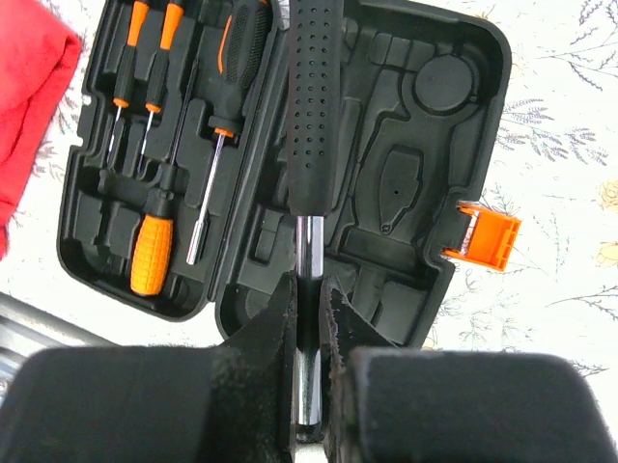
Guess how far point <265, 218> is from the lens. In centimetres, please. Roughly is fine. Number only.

27

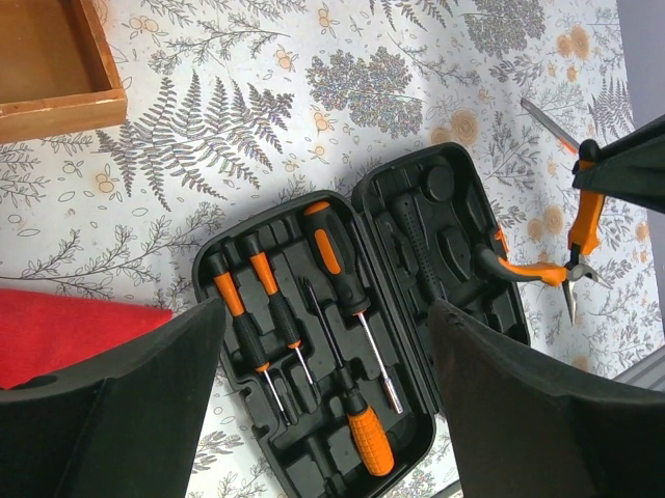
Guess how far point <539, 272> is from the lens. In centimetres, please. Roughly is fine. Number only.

31

